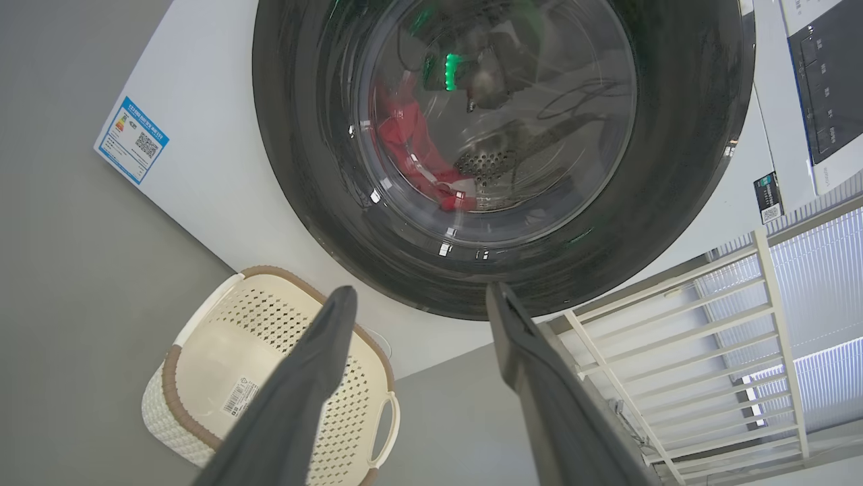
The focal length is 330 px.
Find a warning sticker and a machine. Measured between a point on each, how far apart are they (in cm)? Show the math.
Warning sticker: pixel (133, 144), depth ≈ 38.6 cm
Machine: pixel (421, 149), depth ≈ 41.2 cm
Difference across the image ≈ 34.8 cm
Depth difference = 41.2 − 38.6 = 2.6 cm
Total distance = √(difference across the image² + depth difference²) = √(34.8² + 2.6²) = 34.9 cm
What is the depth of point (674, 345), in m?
1.290
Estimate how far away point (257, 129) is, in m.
0.358
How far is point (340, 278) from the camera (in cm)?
46.8
